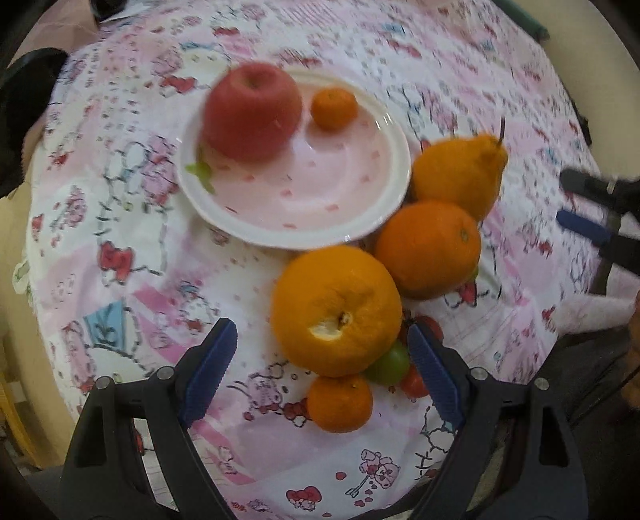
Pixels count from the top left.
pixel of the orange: 338,310
